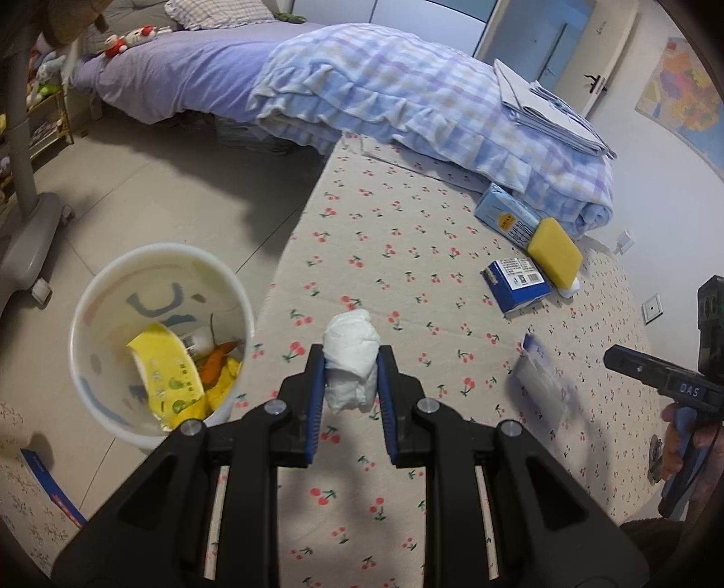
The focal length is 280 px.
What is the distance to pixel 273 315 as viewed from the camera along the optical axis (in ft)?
0.701

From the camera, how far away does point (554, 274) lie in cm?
30.0

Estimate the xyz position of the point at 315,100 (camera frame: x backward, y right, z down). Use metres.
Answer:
(-0.390, -0.060, -0.309)

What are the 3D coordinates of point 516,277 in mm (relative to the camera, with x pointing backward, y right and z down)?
(-282, 192, -9)

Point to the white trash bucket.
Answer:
[88,299]

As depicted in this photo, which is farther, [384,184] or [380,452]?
[384,184]

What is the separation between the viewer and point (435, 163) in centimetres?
39.9

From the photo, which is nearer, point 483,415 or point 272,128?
point 483,415

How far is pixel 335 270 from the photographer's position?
0.253 m

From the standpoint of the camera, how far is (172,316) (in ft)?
1.007

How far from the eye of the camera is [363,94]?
1.214 ft

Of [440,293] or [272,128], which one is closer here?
[440,293]

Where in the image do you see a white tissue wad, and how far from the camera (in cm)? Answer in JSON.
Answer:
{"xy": [351, 333], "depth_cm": 11.6}

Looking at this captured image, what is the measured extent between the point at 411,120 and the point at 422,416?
0.401 metres

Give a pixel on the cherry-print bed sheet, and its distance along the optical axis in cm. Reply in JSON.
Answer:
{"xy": [407, 253], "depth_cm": 28.7}

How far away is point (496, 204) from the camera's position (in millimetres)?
336

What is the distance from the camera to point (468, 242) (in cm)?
32.8

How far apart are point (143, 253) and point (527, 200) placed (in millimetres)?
528

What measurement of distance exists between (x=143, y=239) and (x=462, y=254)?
704 mm
